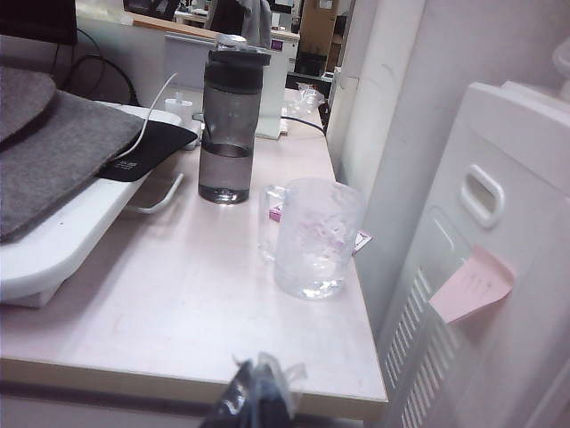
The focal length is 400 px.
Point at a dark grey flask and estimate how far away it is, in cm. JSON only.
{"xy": [229, 125], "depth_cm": 50.6}
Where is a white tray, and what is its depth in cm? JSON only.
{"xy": [55, 245], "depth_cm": 31.7}
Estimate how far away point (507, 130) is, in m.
0.374
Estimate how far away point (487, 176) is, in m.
0.398
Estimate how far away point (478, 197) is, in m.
0.410
